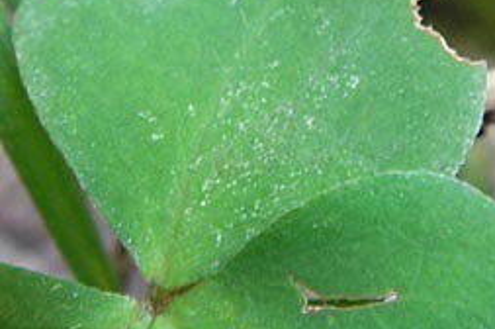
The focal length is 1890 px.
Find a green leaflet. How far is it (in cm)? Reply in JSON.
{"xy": [235, 83], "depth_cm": 9.7}
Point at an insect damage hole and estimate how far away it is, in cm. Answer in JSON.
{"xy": [339, 300], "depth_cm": 8.8}
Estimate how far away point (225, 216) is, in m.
0.093
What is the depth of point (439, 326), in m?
0.086
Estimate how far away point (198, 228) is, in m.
0.093
